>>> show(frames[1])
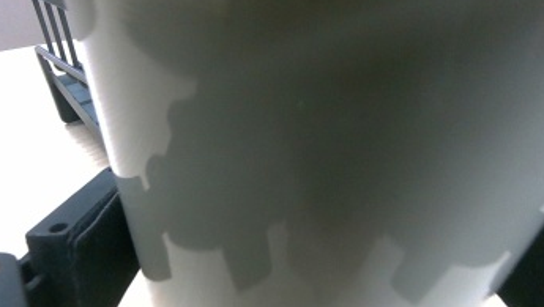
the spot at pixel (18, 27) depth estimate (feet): 4
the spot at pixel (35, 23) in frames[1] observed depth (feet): 5
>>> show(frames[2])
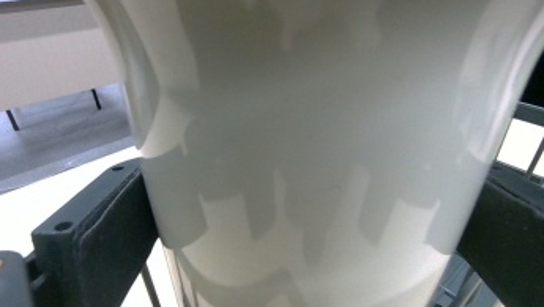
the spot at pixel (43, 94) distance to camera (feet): 4
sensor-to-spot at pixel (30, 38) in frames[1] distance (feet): 5
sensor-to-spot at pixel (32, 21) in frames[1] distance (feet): 4
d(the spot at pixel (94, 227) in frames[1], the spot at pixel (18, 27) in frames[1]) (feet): 6
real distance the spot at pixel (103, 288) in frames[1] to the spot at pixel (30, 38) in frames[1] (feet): 6
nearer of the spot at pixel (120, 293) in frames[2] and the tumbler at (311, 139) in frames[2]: tumbler at (311, 139) in frames[2]
